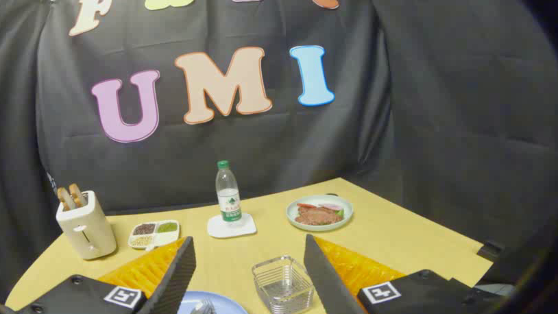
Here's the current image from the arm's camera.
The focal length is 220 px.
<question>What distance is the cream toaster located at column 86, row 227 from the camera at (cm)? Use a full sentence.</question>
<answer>From the lens, the cream toaster located at column 86, row 227 is about 37.2 cm away.</answer>
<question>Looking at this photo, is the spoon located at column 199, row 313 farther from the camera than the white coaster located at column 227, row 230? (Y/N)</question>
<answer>N.</answer>
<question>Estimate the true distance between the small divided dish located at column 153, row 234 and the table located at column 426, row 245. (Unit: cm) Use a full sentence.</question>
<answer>The Euclidean distance from the small divided dish located at column 153, row 234 to the table located at column 426, row 245 measures 73.3 cm.</answer>
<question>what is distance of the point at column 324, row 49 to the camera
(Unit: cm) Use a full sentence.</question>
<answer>The point at column 324, row 49 sits 85.6 cm from the camera.</answer>
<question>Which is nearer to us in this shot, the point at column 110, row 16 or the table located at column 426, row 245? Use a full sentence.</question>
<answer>Of the point at column 110, row 16 and the table located at column 426, row 245, the camera is closer to the table located at column 426, row 245.</answer>
